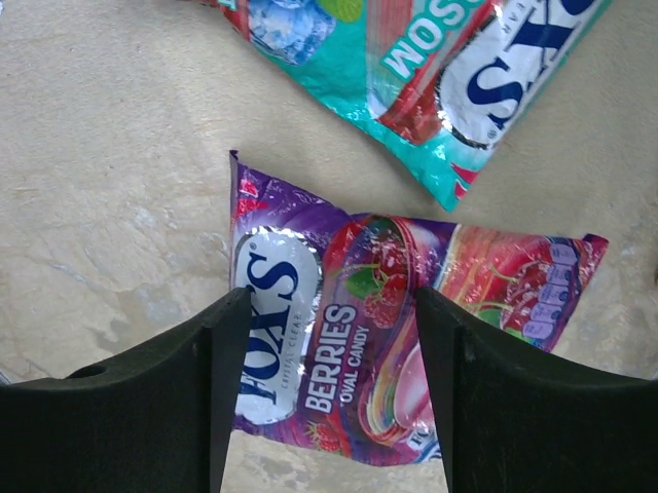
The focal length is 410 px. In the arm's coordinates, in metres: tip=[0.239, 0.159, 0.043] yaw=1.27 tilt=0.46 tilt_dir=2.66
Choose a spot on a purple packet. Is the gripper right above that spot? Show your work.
Purple packet: pixel (350, 338)
Going straight down, the gripper lands at: (332, 294)
Error right in the picture ≈ 0.006 m
Error up in the picture ≈ -0.019 m
Picture right, in the arm's axes = (cos(yaw), sin(yaw)) = (cos(1.27), sin(1.27)) = (0.296, 0.955)
Picture up, in the arm's axes = (-sin(yaw), cos(yaw)) = (-0.955, 0.296)
Move = error right × picture right + error up × picture up = 0.006 × (0.296, 0.955) + (-0.019) × (-0.955, 0.296) = (0.020, 0.000) m
Target = tip + move = (0.239, 0.159) + (0.020, 0.000) = (0.259, 0.159) m
Length of the move = √(0.020² + 0.000²) = 0.02000 m
Lined up (within 0.02 m)? 0.02000 ≥ 0.02, so no
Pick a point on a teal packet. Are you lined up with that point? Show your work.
Teal packet: pixel (452, 73)
Going straight down, the gripper lands at: (332, 294)
Error right in the picture ≈ 0.038 m
Error up in the picture ≈ 0.074 m
Picture right, in the arm's axes = (cos(yaw), sin(yaw)) = (cos(1.27), sin(1.27)) = (0.296, 0.955)
Picture up, in the arm's axes = (-sin(yaw), cos(yaw)) = (-0.955, 0.296)
Move = error right × picture right + error up × picture up = 0.038 × (0.296, 0.955) + 0.074 × (-0.955, 0.296) = (-0.059, 0.058) m
Target = tip + move = (0.239, 0.159) + (-0.059, 0.058) = (0.180, 0.217) m
Length of the move = √((-0.059)² + 0.058²) = 0.083 m
Lined up (within 0.02 m)? 0.083 ≥ 0.02, so no
